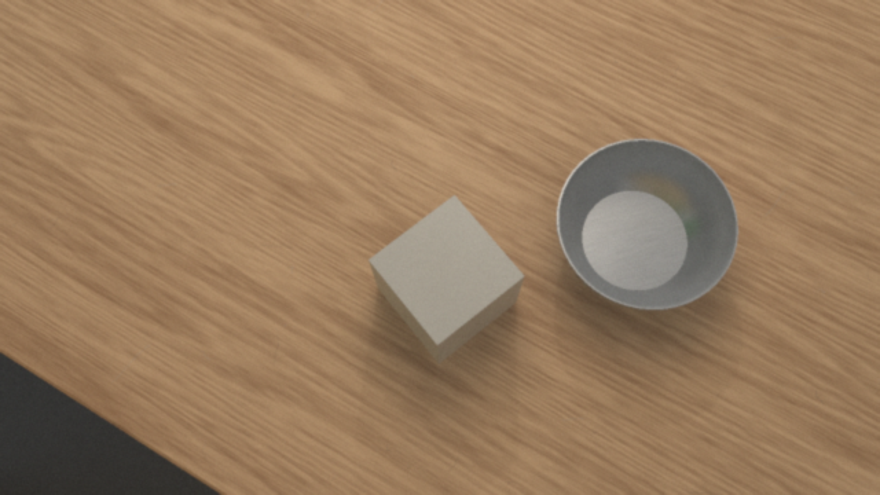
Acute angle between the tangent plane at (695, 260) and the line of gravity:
45°
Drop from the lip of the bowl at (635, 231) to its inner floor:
3.6cm
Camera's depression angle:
73°
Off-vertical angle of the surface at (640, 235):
90°
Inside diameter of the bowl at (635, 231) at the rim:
10.7cm
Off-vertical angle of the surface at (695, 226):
45°
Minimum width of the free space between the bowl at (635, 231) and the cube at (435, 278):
3.2cm
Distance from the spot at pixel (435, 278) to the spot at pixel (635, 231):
14.9cm
